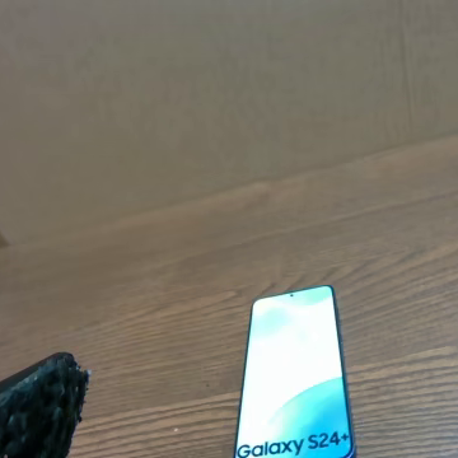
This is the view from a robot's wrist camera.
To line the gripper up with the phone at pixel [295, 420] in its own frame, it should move 8mm right and 151mm down.
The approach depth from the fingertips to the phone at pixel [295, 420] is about 111mm.
